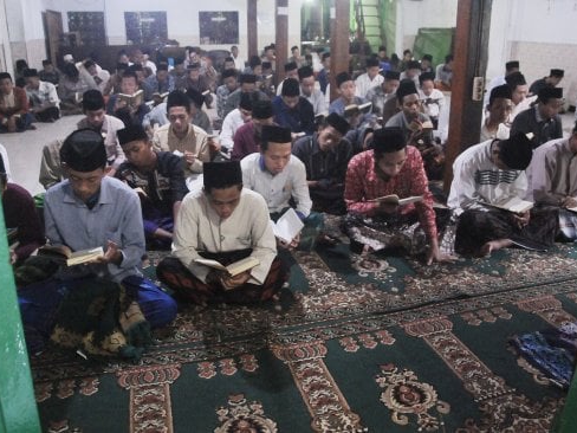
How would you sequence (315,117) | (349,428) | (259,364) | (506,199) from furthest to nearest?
1. (315,117)
2. (506,199)
3. (259,364)
4. (349,428)

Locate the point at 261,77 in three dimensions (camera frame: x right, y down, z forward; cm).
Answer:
(-55, -289, 1188)

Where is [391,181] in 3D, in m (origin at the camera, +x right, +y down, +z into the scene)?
(0.82, -0.28, 4.52)

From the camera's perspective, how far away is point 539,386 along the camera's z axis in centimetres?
285

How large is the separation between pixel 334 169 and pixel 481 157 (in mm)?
1568

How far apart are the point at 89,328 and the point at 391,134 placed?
8.14 ft

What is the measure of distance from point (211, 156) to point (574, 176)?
3366 mm

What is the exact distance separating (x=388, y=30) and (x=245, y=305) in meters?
14.9

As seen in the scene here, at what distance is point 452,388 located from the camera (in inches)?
111

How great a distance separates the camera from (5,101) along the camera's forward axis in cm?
988

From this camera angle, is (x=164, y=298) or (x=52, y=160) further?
(x=52, y=160)

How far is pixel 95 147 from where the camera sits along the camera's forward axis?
10.6ft

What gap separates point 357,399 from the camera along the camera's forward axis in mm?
2754

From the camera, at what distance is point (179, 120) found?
5.63m

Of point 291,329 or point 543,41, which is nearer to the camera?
point 291,329

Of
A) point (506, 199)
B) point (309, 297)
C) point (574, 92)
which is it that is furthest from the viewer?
point (574, 92)

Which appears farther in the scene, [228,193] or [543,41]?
[543,41]

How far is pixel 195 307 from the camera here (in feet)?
12.1

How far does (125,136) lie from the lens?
4.57m

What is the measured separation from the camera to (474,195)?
4716mm

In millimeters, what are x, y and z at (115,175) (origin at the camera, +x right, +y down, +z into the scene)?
(-1449, -341, 4804)

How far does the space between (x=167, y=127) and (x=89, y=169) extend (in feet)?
8.71

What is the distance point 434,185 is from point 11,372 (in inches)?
226
